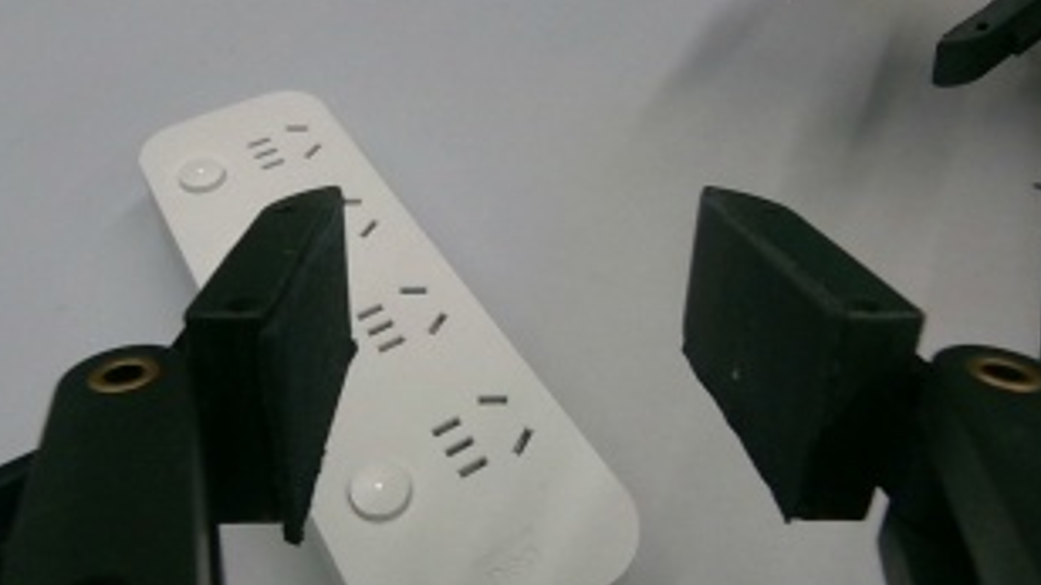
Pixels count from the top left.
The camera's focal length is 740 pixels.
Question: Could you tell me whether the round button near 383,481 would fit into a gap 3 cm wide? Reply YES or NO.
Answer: YES

